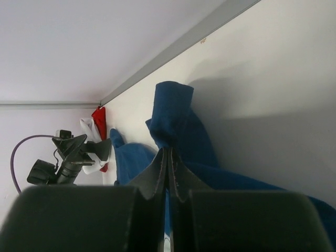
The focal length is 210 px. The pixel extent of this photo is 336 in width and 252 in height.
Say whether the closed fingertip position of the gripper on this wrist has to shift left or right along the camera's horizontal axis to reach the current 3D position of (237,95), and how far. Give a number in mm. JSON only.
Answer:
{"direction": "right", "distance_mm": 64}

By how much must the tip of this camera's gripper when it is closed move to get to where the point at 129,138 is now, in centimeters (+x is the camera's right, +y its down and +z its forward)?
(-9.1, 0.5, 32.7)

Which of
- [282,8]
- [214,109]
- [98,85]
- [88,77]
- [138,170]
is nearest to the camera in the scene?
[282,8]

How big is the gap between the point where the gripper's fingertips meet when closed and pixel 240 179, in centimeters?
6.6

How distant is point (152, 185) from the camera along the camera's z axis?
0.079m

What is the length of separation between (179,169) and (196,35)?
0.688 feet

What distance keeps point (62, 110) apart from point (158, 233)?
2.874ft

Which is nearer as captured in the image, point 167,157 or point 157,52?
point 167,157

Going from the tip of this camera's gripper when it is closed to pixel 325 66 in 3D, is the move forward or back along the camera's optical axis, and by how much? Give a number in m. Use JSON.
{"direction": "back", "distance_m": 0.025}

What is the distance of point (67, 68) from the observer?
41.3 cm

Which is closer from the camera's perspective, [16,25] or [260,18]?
[260,18]

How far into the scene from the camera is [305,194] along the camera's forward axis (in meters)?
0.138

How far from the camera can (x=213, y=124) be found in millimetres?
216

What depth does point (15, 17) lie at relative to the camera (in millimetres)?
229

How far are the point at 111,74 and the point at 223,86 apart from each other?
0.344m

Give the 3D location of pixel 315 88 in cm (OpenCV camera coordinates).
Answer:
(9.4, -2.6, 13.0)

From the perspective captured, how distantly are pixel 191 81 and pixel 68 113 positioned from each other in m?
0.731

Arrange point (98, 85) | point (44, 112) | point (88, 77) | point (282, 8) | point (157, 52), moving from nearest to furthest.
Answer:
point (282, 8) → point (157, 52) → point (88, 77) → point (98, 85) → point (44, 112)

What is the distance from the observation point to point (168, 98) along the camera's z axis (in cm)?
15.5

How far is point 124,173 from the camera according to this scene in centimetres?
47.6

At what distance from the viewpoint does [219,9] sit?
0.220 m

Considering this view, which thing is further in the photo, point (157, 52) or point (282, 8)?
point (157, 52)

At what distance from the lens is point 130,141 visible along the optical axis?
46.6 cm

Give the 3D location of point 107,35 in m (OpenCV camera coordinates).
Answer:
(-0.085, -0.129, 0.283)

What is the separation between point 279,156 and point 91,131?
0.628 metres

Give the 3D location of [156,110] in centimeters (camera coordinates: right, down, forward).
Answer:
(-0.9, -1.4, 15.6)

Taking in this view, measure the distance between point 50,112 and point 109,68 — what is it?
50.3 cm
